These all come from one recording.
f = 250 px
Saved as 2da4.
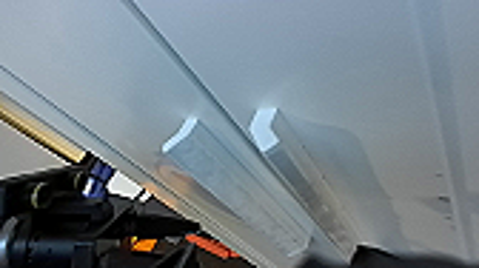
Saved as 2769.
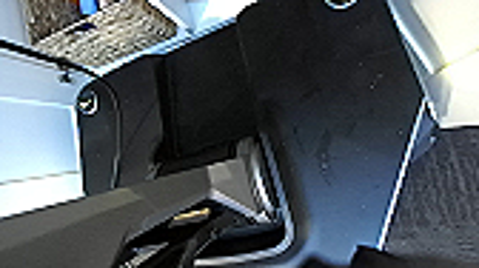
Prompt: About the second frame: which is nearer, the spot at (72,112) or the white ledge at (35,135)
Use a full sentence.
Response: Checking the spot at (72,112) against the white ledge at (35,135), the one with less depth is the white ledge at (35,135).

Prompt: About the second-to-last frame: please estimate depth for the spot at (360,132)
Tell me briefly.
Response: The spot at (360,132) is at a depth of 4.7 inches.

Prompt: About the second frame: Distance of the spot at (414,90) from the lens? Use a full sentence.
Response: The camera sees the spot at (414,90) at a depth of 13.6 inches.

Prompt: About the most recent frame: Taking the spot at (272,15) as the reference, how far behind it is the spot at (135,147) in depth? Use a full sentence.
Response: From the camera, the spot at (135,147) is more distant than the spot at (272,15) by 2.8 inches.

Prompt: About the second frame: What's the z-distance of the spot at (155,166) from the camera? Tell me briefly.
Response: The scene depth at the spot at (155,166) is 15.7 inches.

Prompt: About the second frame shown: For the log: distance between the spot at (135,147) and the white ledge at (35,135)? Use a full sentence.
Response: The real-world distance between the spot at (135,147) and the white ledge at (35,135) is approximately 12.0 inches.

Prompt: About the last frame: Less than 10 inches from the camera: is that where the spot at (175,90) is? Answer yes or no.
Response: no

